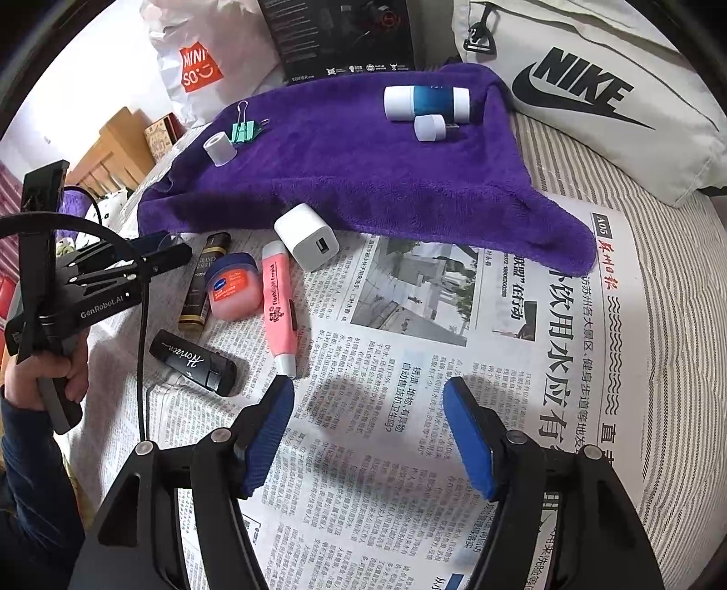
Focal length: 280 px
For someone facing the camera, would it be right to tell them the white charger is on their left compared to the small white cap at (x=430, y=128)? No
Looking from the camera, where would a wedge on the small white cap at (x=430, y=128) stop it from drifting sideways into the white charger, left or right? Left
With y measured upward from the image's bottom edge, which of the small white cap at (x=430, y=128) or the white charger comes first when sorting by y ascending? The white charger
